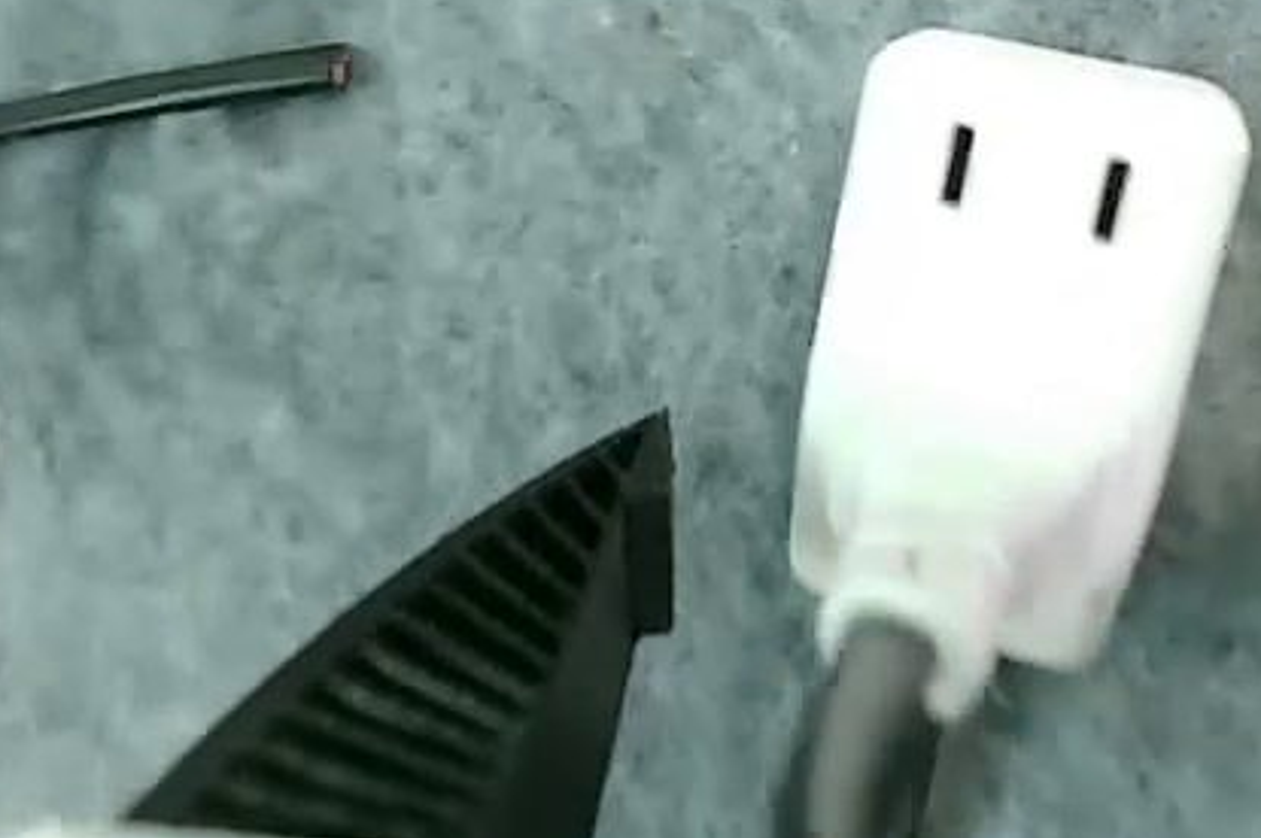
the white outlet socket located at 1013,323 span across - 2.9 cm
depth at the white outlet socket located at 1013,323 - 10.8 cm
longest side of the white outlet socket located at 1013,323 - 5.6 cm
